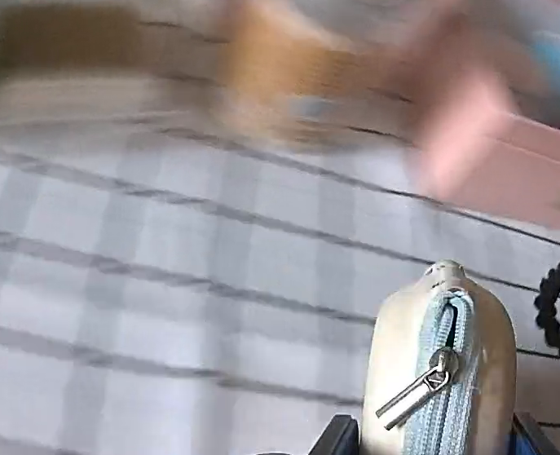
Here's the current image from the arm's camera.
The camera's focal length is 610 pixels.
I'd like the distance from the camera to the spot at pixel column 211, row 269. Around 234 millimeters.
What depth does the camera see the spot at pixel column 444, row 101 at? Around 330 millimeters.
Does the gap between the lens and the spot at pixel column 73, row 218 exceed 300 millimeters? No.
